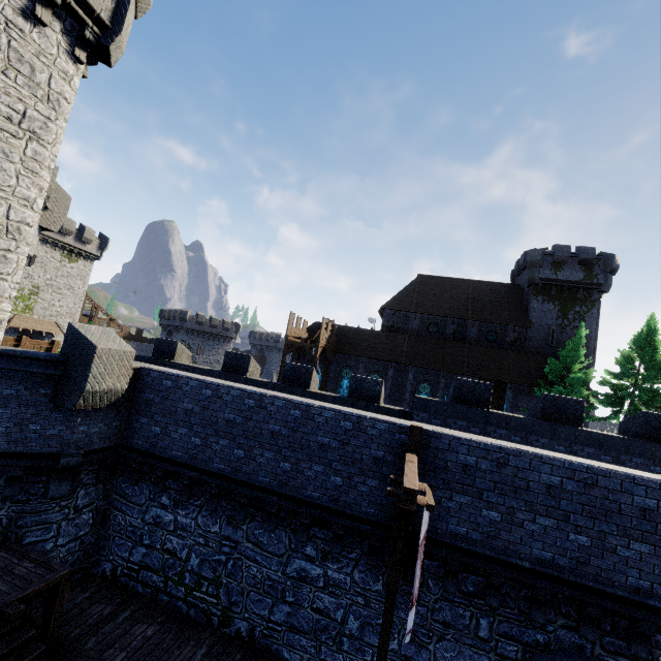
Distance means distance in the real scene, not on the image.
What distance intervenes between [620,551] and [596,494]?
1.21 metres

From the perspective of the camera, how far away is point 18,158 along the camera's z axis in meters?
8.16

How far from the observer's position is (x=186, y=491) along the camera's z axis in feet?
34.2

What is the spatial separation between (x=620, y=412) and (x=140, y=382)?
112 ft

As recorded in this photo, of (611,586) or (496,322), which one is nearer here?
(611,586)

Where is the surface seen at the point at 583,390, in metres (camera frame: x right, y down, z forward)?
(19.38, 4.64, 25.36)

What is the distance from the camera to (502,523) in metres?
8.00

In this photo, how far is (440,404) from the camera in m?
12.1

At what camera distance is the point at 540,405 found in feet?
39.2

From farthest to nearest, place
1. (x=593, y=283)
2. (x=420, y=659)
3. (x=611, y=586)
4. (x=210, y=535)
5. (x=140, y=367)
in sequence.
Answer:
(x=593, y=283) > (x=140, y=367) > (x=210, y=535) > (x=420, y=659) > (x=611, y=586)

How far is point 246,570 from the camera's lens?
9.73 metres

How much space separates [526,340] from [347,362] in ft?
60.8

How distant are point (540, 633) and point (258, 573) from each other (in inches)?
288

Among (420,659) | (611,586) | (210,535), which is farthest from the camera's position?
(210,535)

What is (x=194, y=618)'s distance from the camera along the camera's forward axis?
988cm

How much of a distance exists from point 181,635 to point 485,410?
37.8ft

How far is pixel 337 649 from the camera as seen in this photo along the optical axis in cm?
884

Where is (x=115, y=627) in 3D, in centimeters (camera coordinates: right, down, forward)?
(-595, 821, 913)

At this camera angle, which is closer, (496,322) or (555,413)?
(555,413)

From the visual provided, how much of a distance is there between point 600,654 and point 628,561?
235cm

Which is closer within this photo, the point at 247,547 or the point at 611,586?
the point at 611,586

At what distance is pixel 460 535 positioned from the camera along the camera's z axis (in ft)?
26.8

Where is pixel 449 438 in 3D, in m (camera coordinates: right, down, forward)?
(3.09, 2.80, 8.56)
